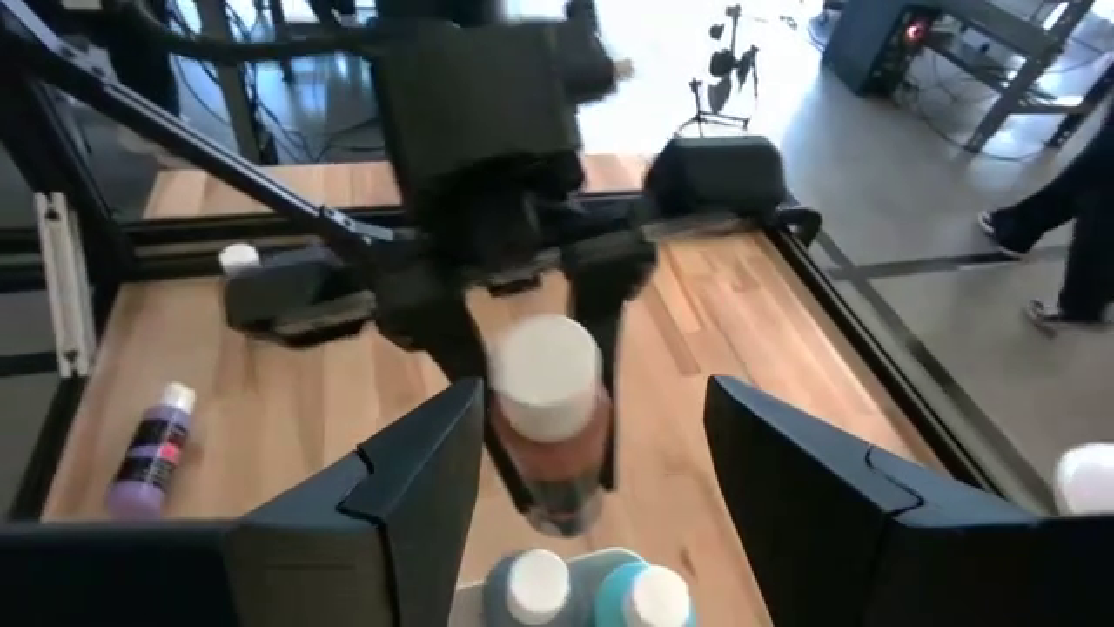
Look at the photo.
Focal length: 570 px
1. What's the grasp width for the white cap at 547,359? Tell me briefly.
Best guess: 2.6 cm.
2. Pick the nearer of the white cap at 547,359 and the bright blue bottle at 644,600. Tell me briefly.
Pretty sure it's the white cap.
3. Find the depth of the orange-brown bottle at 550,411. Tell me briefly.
The depth is 13.9 cm.
